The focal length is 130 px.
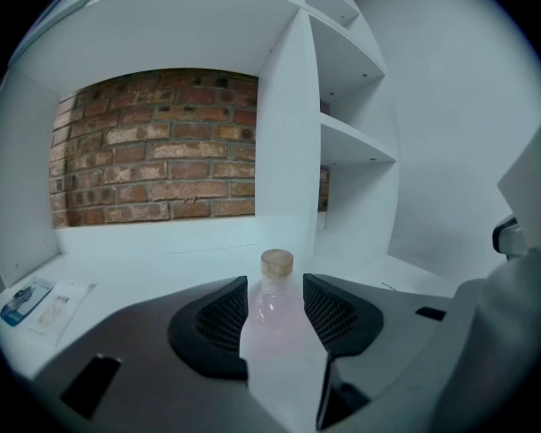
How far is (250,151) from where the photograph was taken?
394 millimetres

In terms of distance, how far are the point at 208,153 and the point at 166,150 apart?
12.4 centimetres

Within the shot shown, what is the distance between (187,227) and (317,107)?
14.07 inches

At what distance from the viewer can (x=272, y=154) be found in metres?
0.234

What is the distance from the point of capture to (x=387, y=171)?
0.845 ft

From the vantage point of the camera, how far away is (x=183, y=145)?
31.8 cm

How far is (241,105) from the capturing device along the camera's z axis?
1.138ft

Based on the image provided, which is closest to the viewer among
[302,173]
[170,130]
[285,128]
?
[302,173]

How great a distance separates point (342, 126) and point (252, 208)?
13.61 inches

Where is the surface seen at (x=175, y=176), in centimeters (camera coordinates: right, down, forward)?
(-27.3, -11.2, 33.0)

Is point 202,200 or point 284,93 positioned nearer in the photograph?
point 284,93

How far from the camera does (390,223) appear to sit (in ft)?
0.879

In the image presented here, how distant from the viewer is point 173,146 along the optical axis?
0.308 m

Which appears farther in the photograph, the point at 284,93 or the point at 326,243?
the point at 326,243

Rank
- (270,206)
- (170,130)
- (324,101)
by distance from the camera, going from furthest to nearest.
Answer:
(324,101), (170,130), (270,206)

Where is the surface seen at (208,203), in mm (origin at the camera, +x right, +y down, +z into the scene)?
(-188, -38, 383)

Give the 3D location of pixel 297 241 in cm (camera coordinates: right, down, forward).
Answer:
(3.7, 3.5, 18.1)

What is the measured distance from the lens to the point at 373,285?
188mm

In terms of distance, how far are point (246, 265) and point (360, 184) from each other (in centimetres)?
36.9

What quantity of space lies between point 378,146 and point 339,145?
2.93 inches

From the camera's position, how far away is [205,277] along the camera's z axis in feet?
0.737

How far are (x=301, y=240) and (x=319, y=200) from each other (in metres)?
0.418
